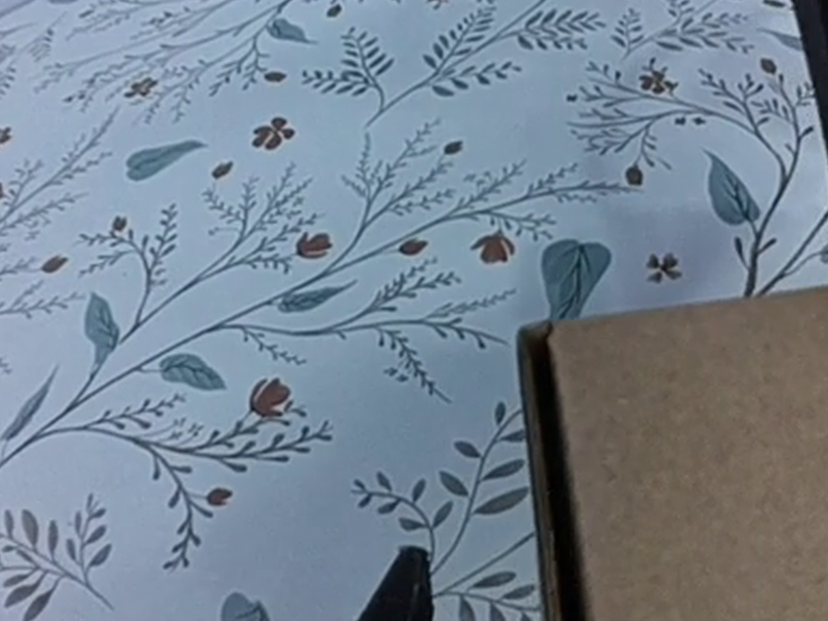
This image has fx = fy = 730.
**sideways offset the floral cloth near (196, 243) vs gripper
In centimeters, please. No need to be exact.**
left 10 cm

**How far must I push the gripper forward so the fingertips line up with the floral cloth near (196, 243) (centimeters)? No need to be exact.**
13 cm

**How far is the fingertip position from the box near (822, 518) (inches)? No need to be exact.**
2 in

